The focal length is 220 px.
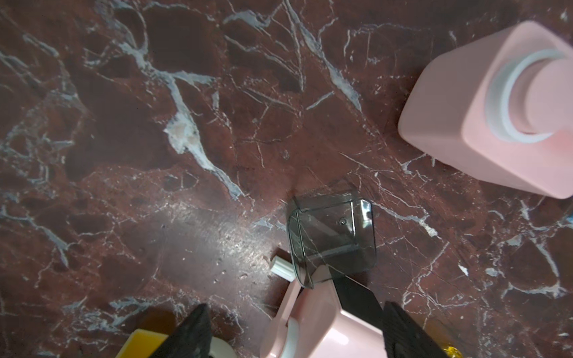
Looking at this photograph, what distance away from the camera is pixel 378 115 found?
0.16 metres

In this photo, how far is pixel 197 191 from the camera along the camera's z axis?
6.44 inches

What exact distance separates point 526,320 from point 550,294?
0.03 m

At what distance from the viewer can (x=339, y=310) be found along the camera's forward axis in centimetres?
13.0

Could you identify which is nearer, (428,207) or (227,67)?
(227,67)

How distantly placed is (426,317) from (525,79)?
0.19 m

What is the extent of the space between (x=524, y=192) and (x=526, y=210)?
1.6cm

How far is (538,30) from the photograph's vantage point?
89 mm

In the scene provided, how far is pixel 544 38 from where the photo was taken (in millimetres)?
89

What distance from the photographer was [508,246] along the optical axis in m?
0.19

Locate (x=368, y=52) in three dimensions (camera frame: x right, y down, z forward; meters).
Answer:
(0.055, -0.079, 0.150)

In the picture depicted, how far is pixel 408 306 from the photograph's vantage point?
193mm

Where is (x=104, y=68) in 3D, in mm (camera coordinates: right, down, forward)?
(-113, -64, 146)

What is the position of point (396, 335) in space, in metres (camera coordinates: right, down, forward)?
(0.040, 0.053, 0.079)

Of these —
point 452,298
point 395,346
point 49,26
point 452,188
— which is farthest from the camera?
point 452,298

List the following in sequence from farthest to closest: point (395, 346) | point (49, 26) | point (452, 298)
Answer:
point (452, 298) → point (49, 26) → point (395, 346)

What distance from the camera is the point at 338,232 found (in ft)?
0.57

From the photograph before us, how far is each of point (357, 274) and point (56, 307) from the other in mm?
235

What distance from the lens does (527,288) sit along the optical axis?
0.643 ft

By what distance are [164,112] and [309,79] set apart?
0.321ft

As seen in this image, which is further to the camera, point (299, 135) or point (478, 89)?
point (299, 135)

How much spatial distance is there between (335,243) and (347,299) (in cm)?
4.1
